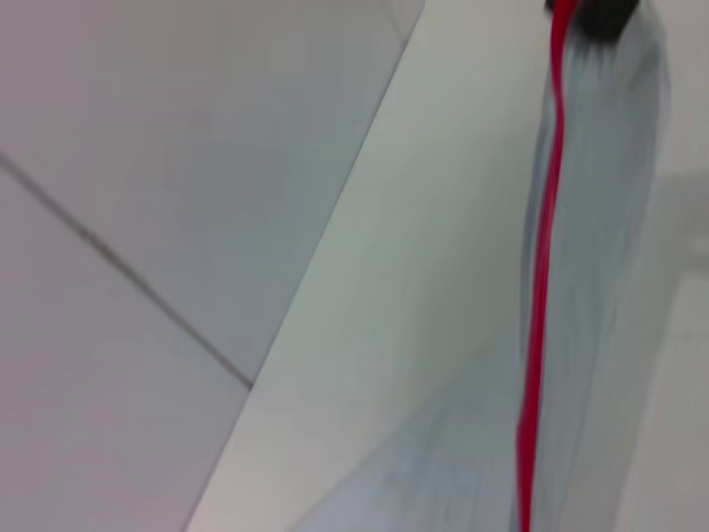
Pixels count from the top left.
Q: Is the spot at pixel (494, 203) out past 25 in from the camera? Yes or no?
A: no
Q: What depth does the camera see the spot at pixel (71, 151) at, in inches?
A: 14.0 in
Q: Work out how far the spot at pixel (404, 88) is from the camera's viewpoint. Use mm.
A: 629 mm
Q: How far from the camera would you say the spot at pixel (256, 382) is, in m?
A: 0.471 m
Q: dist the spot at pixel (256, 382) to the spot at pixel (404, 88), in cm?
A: 31.6 cm
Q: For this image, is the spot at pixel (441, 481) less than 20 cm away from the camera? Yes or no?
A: no
